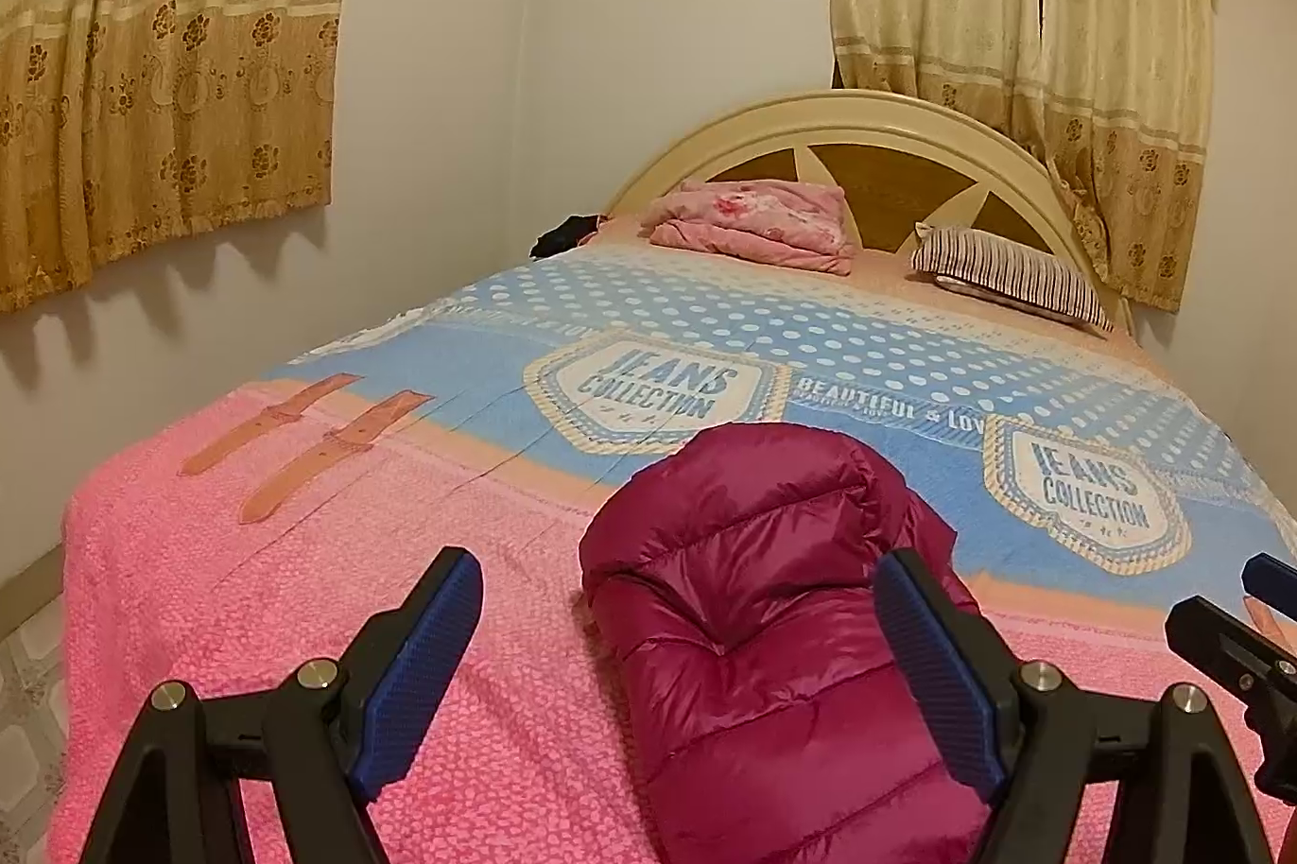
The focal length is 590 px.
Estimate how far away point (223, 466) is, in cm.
43.8
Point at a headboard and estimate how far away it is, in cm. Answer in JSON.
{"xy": [857, 142], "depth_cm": 167.1}
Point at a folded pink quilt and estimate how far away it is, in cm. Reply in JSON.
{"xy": [756, 223], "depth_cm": 146.2}
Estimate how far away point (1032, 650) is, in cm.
36.5
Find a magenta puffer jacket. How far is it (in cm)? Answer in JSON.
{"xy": [765, 652], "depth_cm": 25.9}
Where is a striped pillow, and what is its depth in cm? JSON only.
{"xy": [1011, 275], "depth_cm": 138.9}
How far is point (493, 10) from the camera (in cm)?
171.5
